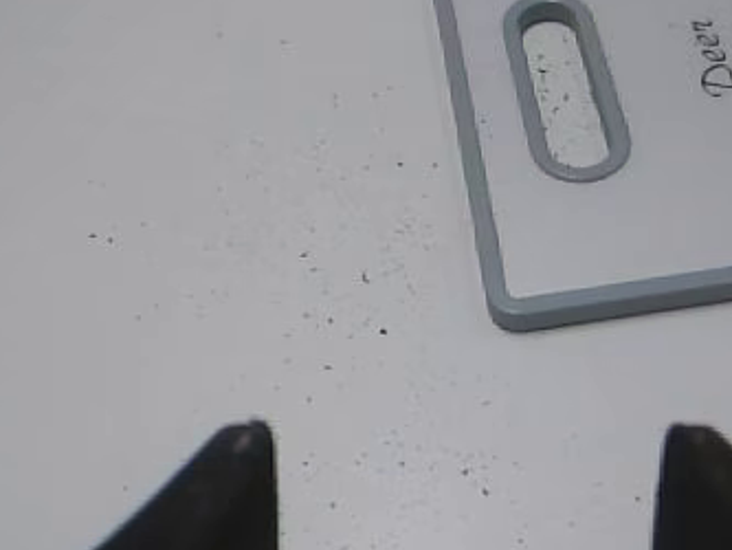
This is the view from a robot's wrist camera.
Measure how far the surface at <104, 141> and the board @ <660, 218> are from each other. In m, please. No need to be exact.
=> 0.24 m
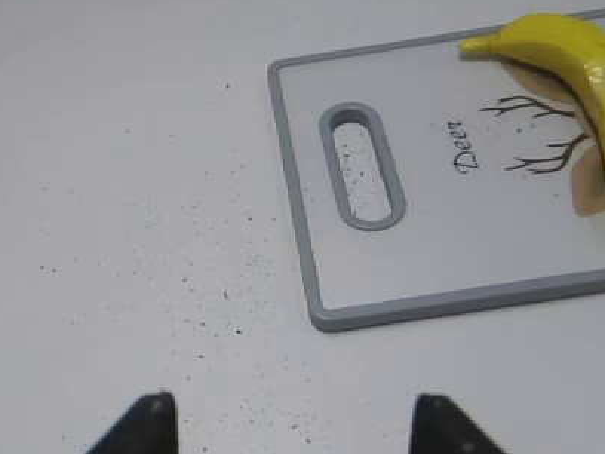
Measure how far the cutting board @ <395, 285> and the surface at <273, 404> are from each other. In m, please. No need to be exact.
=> 0.10 m
